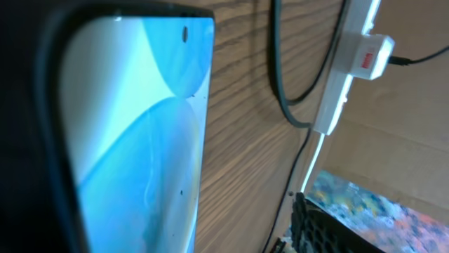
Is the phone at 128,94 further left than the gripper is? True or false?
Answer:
true
